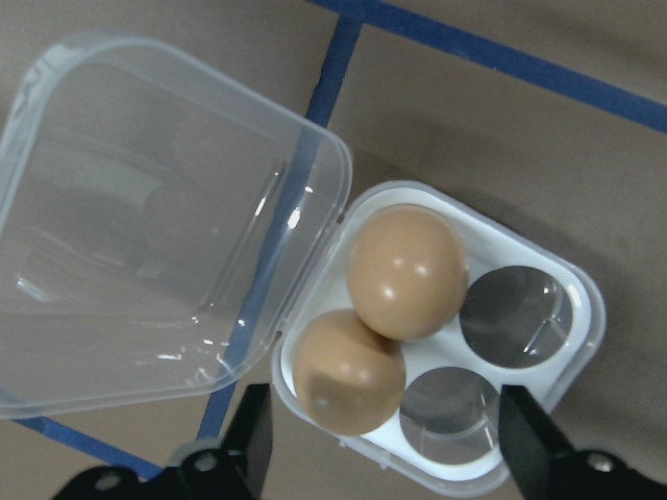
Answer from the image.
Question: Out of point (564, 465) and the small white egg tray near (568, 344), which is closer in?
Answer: point (564, 465)

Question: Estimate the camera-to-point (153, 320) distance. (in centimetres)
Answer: around 22.7 cm

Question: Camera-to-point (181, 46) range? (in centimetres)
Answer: around 20.7 cm

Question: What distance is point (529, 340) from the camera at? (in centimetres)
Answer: around 20.0 cm

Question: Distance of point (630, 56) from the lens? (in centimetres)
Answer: around 19.0 cm

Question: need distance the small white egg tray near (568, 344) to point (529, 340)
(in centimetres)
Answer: around 2.0 cm

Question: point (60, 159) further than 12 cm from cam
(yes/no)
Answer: yes

